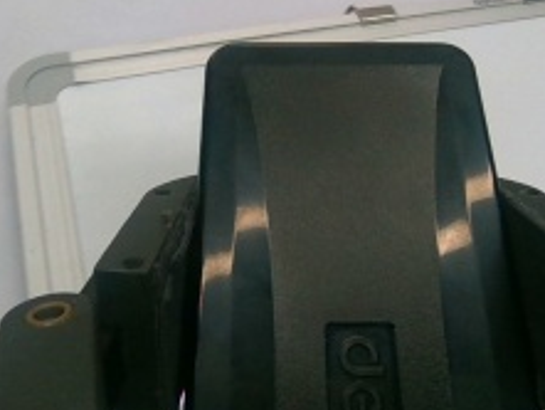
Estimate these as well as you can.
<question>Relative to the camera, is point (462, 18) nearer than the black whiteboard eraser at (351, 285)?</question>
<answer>no</answer>
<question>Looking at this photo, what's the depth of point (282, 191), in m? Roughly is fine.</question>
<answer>0.09 metres</answer>
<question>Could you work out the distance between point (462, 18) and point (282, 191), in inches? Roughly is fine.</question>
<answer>8 inches</answer>
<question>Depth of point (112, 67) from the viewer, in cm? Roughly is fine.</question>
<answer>22 centimetres</answer>
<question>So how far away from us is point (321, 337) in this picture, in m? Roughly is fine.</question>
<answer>0.07 metres</answer>
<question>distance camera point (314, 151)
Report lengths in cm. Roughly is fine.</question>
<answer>9 centimetres</answer>
